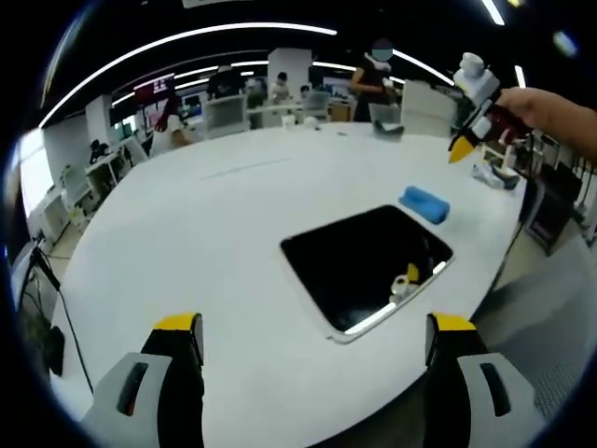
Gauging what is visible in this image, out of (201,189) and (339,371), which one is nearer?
(339,371)

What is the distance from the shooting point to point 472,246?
10.80 inches

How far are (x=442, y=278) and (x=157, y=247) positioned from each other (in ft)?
1.50

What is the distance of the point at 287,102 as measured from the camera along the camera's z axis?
3740 millimetres

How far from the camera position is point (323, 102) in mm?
3077

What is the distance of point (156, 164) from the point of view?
0.69m

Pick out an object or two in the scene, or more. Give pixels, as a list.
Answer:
- mirror (366,264)

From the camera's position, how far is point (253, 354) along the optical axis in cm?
16.1

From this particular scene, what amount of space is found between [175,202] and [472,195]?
816 millimetres

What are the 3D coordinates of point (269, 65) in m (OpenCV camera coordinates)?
(-0.970, -3.992, 3.542)

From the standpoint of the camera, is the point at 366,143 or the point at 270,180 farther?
the point at 366,143

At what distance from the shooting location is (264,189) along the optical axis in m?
0.42

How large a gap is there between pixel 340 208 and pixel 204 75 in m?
5.21

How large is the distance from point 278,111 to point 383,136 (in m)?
2.57

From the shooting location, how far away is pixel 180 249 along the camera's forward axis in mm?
270

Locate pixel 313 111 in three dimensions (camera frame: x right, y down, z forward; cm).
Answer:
(8.8, -205.7, 302.7)

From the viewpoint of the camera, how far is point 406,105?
0.94 meters

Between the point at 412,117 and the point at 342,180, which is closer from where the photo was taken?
the point at 342,180
